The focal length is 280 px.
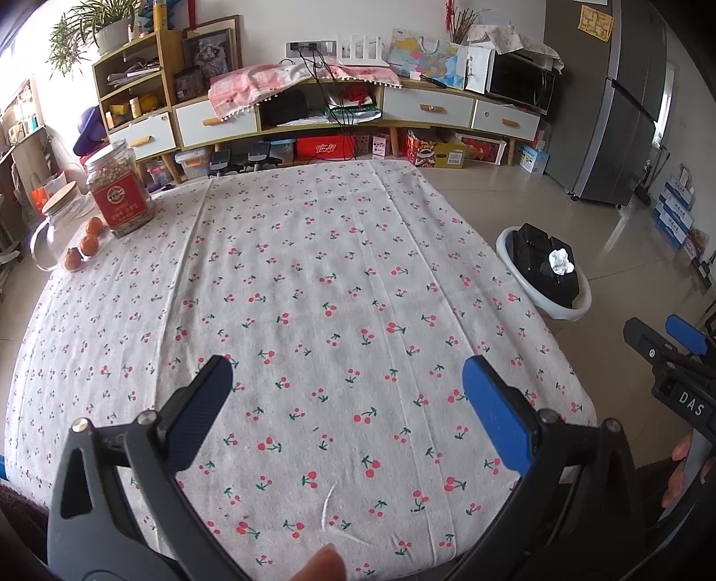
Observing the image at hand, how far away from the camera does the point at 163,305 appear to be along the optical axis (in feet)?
0.850

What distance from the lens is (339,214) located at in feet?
1.229

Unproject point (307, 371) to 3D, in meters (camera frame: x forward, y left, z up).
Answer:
(0.223, 0.033, -0.077)

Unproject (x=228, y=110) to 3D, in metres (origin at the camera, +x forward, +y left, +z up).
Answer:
(0.909, 0.491, 0.713)

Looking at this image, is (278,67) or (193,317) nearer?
(193,317)

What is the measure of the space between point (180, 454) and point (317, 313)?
20.7 cm

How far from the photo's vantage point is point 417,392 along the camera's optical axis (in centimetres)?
20.8

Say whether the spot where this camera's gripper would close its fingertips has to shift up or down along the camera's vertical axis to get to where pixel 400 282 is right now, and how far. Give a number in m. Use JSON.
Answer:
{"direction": "up", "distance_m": 0.033}

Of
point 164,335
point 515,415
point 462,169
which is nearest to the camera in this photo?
point 515,415

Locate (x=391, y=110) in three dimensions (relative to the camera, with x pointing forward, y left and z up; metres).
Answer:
(1.049, -0.201, 0.764)

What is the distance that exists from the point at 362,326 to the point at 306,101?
1203 mm

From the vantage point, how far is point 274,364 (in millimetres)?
227

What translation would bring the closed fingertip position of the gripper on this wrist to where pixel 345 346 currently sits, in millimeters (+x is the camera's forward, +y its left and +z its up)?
(110, 1, -23)

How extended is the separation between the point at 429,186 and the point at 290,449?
1.466ft

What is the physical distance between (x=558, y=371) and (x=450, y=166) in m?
1.238

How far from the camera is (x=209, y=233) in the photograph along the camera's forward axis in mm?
348

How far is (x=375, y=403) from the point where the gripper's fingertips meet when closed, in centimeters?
9.9

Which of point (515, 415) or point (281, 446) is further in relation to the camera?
point (281, 446)

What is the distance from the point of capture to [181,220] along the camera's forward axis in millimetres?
365

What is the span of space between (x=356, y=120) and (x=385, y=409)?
115.3 cm

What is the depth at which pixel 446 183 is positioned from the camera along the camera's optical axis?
111.8 cm

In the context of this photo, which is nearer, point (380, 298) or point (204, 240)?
point (380, 298)

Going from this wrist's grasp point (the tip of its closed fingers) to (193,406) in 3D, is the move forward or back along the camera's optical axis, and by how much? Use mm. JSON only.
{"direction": "back", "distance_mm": 57}

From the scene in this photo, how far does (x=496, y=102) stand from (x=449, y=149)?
1.322ft

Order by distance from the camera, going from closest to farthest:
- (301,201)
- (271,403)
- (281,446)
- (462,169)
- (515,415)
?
1. (515,415)
2. (281,446)
3. (271,403)
4. (301,201)
5. (462,169)

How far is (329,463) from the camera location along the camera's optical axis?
17.0 centimetres

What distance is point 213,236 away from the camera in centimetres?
34.6
